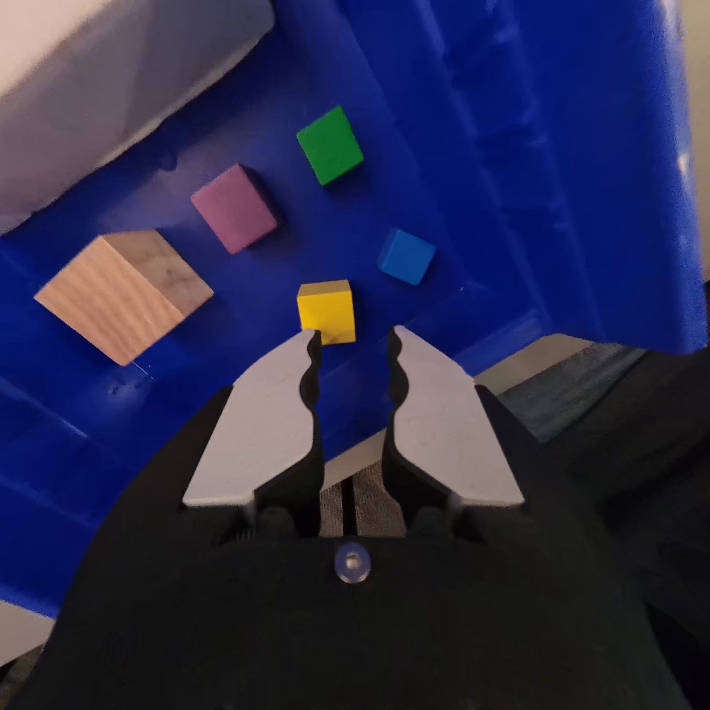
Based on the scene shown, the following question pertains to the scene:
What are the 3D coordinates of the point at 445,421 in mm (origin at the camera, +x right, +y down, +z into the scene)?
(24, 18, 80)

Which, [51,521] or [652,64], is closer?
[652,64]

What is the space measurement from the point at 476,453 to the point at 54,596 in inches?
5.94

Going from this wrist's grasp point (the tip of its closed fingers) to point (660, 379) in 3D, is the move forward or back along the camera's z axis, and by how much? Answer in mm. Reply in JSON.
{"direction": "forward", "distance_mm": 65}

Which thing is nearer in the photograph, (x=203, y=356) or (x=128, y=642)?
(x=128, y=642)

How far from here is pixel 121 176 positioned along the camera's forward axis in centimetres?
13.2

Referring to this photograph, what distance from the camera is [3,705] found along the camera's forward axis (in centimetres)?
147.9

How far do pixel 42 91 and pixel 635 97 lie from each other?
0.472ft

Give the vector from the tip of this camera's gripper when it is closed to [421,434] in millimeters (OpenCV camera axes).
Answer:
(17, 31, -66)

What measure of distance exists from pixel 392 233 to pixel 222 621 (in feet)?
0.47

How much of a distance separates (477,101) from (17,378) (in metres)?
0.20

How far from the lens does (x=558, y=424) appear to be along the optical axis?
0.24 m

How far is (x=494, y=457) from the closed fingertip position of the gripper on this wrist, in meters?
0.09

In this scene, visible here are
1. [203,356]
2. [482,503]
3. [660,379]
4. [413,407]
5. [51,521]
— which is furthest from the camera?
[660,379]

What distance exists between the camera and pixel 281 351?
10.9 cm

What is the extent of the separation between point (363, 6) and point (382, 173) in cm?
5.2

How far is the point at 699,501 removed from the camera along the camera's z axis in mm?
215

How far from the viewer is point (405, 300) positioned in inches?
6.63

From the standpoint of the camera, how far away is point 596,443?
0.24 metres

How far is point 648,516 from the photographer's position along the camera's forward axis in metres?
0.24

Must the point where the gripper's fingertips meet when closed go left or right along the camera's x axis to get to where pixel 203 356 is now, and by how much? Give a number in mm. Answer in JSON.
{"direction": "left", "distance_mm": 88}

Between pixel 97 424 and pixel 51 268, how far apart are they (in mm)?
80

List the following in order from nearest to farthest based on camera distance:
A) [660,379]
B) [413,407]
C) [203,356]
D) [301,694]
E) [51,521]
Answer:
[301,694], [413,407], [51,521], [203,356], [660,379]

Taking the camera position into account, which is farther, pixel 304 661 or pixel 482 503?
pixel 482 503

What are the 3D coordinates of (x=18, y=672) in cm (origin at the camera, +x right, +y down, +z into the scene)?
(-164.8, 155.5, 145.9)

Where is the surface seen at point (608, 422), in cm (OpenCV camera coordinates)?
(19.4, 5.1, 22.8)

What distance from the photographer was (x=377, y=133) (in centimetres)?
13.3
